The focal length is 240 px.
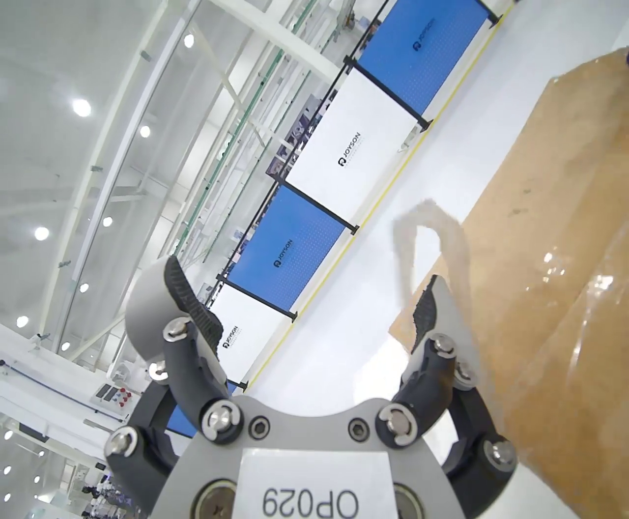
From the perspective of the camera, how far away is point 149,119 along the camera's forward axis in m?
4.71

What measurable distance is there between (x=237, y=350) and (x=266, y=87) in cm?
776.2

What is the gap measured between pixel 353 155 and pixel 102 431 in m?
5.08

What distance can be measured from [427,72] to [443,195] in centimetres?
176.4

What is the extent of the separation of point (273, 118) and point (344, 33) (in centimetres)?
472.7

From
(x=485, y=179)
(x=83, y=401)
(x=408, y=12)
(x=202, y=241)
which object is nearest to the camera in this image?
(x=485, y=179)

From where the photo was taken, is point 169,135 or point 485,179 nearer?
point 485,179

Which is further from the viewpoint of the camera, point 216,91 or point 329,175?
point 216,91

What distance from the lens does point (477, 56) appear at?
2476 mm

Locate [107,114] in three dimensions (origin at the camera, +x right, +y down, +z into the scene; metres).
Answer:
(-2.779, -2.122, 3.066)

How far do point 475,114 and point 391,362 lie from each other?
7.262 feet

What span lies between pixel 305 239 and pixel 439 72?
2.39 metres

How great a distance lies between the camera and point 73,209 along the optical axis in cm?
339.4

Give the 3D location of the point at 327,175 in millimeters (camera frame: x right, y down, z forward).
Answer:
(241, -1044, 2713)

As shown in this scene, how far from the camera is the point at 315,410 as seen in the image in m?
1.72

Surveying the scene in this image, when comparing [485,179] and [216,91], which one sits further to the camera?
[216,91]

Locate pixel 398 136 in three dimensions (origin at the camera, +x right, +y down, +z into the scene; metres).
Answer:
(1.055, -1.486, 2.646)

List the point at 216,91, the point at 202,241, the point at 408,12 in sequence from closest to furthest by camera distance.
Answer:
1. the point at 408,12
2. the point at 216,91
3. the point at 202,241

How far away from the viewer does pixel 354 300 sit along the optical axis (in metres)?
2.11

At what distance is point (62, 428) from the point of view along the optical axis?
3.00 m

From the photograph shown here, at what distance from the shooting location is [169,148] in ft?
19.00

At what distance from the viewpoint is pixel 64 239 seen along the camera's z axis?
3527 mm

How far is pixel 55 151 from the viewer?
309.9 centimetres
